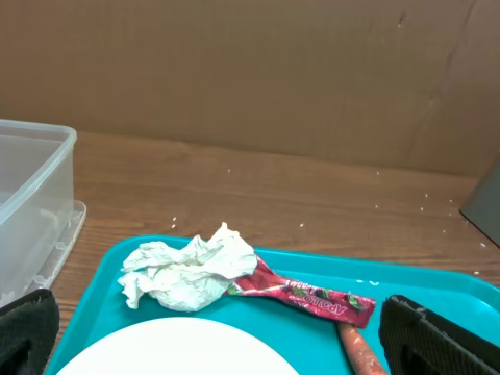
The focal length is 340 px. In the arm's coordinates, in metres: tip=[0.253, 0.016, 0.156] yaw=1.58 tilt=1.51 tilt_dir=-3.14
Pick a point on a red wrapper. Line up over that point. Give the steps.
Red wrapper: pixel (341, 306)
Going straight down, the gripper lands: below the image
Gap right in the image ~ 0.119 m
Gap up in the image ~ 0.132 m
Image right, in the arm's axes = (cos(yaw), sin(yaw)) = (cos(1.58), sin(1.58)) = (-0.009, 1.000)
Image up, in the arm's axes = (-sin(yaw), cos(yaw)) = (-1.000, -0.009)
Move = gap right * image right + gap up * image up = 0.119 * (-0.009, 1.000) + 0.132 * (-1.000, -0.009) = (-0.133, 0.118) m
Goal = tip + move = (0.253, 0.016) + (-0.133, 0.118) = (0.120, 0.134) m
Length of the move = sqrt((-0.133)**2 + 0.118**2) = 0.178 m
Already lined up (within 0.02 m)? 0.178 >= 0.02, so no
